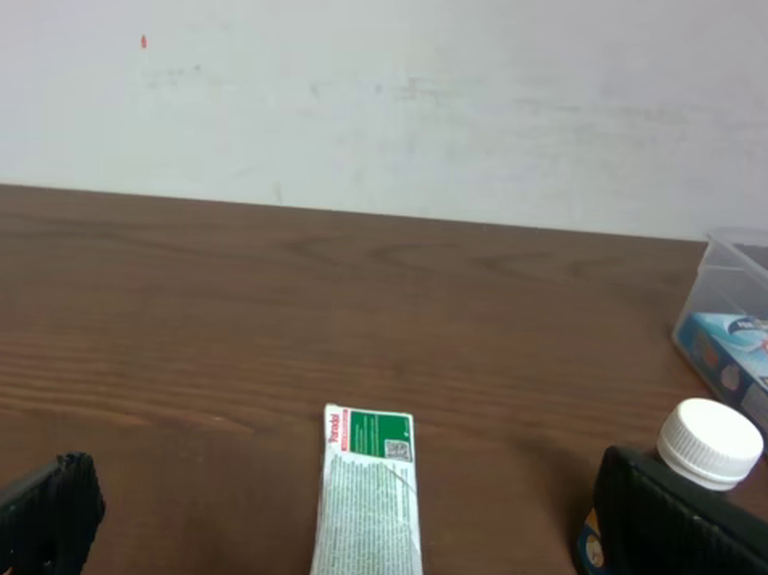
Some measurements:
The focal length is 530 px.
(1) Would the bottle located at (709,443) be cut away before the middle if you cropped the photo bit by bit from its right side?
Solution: Yes.
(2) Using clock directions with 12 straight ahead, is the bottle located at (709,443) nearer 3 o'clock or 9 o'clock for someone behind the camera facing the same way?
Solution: 3 o'clock.
